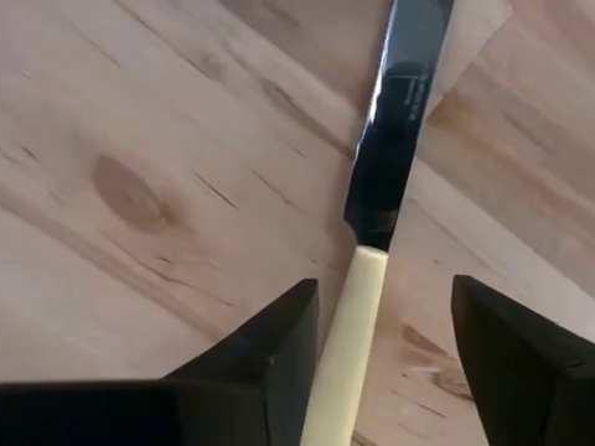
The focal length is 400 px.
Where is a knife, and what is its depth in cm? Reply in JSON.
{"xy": [419, 17], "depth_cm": 10.1}
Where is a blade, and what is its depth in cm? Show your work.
Location: (378, 149)
Edges: (369, 113), (421, 126)
Apparent span = sqrt((421 - 369)^2 + (126 - 113)^2) = 54 px
True span: about 1.4 cm
Distance from the camera = focal length * true span / apparent span = 400 * 1.4 / 54 = 10.4 cm
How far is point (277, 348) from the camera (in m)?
0.067
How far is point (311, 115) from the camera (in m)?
0.114
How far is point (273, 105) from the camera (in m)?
0.115
